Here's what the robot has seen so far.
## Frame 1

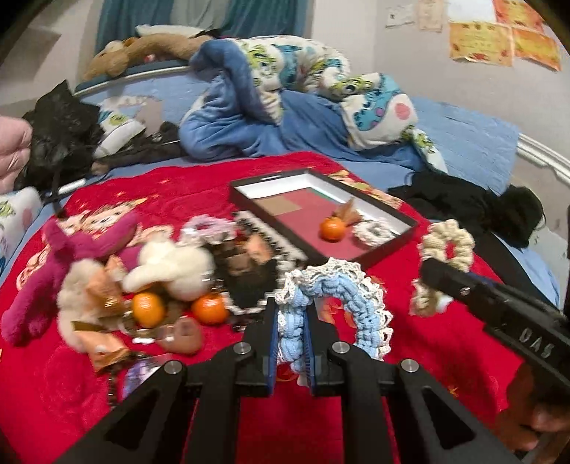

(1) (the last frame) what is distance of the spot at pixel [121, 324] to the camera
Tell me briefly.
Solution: Around 17.2 cm.
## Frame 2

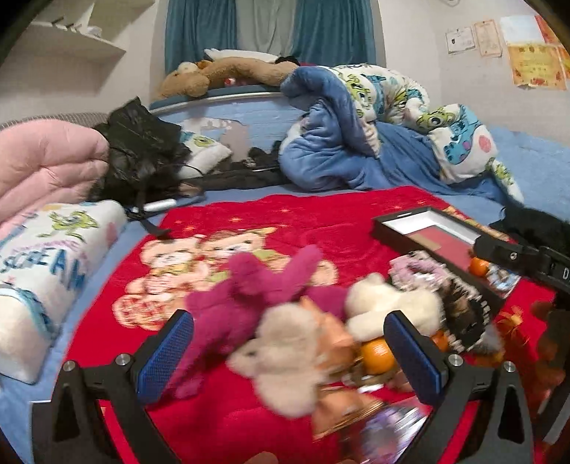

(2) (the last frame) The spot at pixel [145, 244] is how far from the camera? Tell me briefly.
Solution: Roughly 44.2 cm from the viewpoint.
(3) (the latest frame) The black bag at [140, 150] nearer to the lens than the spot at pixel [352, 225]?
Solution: No
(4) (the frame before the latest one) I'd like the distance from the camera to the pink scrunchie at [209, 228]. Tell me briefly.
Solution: The depth is 22.2 cm.
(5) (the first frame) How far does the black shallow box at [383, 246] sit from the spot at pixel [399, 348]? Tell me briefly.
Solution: Best guess: 14.4 cm.
